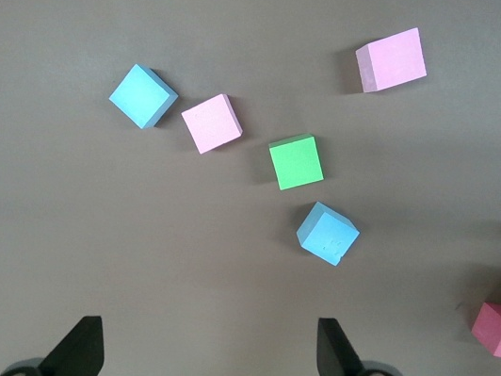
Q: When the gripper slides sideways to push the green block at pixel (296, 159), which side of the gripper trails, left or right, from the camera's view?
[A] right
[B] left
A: B
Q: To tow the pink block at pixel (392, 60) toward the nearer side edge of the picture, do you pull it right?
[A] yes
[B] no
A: A
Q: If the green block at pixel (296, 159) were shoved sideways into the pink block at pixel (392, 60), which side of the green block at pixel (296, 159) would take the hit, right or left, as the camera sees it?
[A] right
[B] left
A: A
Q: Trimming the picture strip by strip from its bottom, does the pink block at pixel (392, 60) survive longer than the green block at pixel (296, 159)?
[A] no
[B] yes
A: B
